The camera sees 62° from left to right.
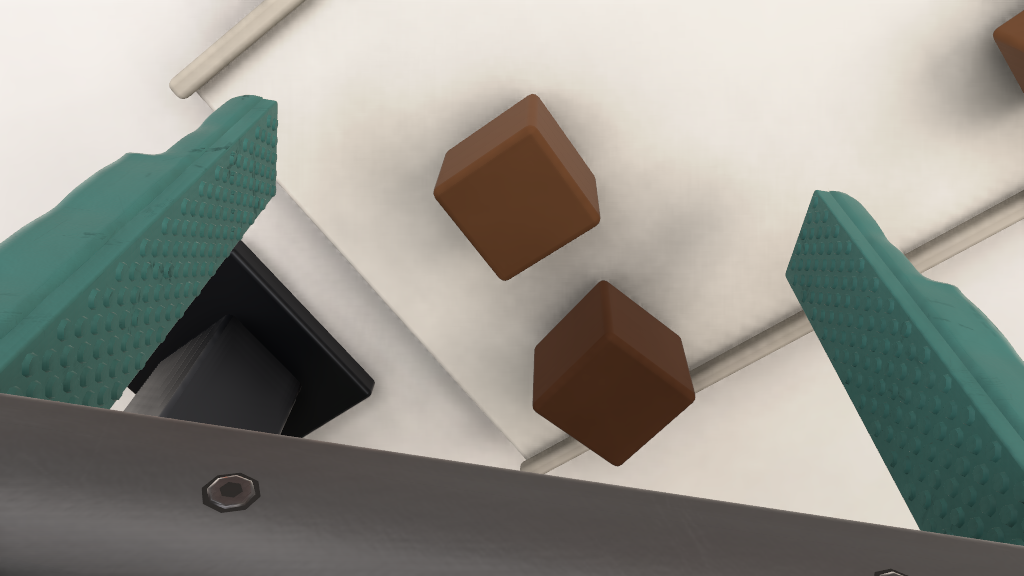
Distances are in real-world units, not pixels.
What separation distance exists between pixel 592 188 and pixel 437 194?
4.0cm

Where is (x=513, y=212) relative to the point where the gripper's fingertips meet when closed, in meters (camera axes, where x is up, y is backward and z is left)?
(-0.006, 0.004, 0.007)

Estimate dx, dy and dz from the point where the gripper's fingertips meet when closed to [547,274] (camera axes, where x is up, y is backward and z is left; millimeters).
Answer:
(-20, -44, -3)

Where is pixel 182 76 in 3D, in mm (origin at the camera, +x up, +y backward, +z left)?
(55, -221, 86)

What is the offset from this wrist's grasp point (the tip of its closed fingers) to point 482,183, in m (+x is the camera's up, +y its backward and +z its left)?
(0.001, 0.007, 0.014)

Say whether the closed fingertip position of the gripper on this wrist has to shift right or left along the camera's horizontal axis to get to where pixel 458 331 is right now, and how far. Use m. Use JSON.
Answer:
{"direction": "left", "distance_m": 0.024}

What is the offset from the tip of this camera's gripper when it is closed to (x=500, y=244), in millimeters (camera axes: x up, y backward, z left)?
(-13, 0, 10)

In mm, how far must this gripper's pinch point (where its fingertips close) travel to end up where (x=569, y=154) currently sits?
13

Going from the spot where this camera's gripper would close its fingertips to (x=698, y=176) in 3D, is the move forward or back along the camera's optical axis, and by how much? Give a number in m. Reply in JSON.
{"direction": "forward", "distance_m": 0.027}

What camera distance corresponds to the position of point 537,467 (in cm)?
27.8

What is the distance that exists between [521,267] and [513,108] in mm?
41

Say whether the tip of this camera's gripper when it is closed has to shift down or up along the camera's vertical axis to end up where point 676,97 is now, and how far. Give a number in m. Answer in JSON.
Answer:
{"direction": "up", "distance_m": 0.027}

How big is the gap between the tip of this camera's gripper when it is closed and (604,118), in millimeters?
35

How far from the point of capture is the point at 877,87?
0.22 m

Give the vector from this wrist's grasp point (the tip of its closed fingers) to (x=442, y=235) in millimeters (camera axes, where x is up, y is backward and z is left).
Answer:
(-8, -39, 27)

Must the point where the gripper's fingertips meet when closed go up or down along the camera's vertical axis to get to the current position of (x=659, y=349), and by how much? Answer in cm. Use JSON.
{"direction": "down", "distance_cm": 4.0}

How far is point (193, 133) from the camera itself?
17.2 cm

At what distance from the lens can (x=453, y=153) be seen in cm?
21.9

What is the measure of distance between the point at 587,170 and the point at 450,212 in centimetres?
4.1

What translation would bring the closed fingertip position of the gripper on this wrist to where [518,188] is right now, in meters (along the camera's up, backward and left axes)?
(0.000, 0.007, 0.006)
